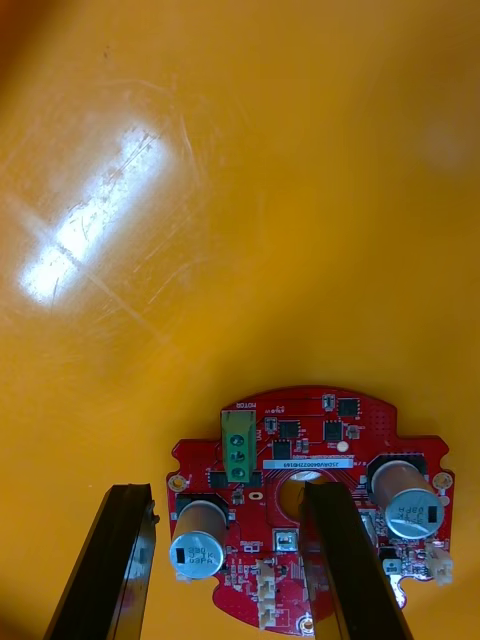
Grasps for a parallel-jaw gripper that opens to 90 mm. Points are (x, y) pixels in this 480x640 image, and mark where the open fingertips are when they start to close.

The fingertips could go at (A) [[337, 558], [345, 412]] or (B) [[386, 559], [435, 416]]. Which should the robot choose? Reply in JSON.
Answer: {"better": "B", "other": "slips"}

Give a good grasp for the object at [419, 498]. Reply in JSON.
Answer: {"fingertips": [[342, 516], [458, 458]]}

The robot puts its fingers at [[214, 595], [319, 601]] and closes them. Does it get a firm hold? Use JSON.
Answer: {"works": true}

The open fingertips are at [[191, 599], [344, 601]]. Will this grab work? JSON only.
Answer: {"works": true}

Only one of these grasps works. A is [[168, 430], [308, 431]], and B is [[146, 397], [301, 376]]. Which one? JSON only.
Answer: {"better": "A", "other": "slips"}

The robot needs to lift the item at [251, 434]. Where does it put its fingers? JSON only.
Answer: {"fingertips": [[189, 443], [291, 433]]}

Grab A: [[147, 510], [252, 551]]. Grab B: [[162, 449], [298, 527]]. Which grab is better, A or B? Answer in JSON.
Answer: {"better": "A", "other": "slips"}

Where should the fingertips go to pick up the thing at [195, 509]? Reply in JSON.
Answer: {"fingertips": [[142, 512], [262, 538]]}

